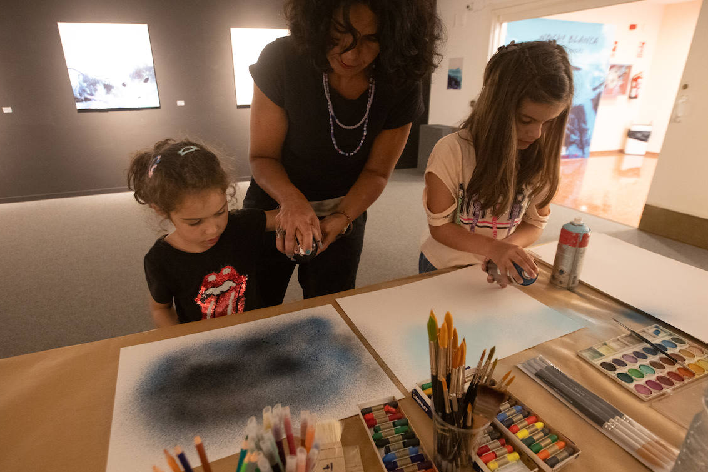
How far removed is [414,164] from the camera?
5.63m

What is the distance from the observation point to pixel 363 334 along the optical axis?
78 cm

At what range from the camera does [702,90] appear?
9.23ft

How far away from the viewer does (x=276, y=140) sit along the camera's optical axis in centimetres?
112

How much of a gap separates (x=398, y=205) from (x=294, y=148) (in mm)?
2822

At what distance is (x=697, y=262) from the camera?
2.71 m

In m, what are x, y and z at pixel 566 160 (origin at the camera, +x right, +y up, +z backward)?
(3.05, 1.10, -5.76)

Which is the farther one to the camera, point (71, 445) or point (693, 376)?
point (693, 376)

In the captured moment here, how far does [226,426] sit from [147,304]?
195cm

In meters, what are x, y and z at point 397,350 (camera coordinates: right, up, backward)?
(0.08, -0.21, -0.74)

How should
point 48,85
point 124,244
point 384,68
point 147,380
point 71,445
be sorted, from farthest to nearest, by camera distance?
1. point 48,85
2. point 124,244
3. point 384,68
4. point 147,380
5. point 71,445

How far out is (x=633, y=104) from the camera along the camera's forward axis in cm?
608

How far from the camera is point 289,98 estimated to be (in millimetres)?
1050

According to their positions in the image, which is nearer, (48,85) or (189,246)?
(189,246)

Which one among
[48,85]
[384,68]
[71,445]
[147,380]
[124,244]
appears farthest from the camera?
[48,85]

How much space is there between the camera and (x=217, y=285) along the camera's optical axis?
1006 mm

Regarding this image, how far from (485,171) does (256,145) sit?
0.64 meters

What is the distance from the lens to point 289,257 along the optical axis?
1.01m

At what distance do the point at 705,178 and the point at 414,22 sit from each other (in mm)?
3100

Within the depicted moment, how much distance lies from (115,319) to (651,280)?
2340 millimetres

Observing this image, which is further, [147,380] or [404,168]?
[404,168]

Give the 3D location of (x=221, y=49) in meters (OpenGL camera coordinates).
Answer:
(-1.44, 2.02, -4.18)

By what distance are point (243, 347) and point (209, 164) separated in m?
0.44
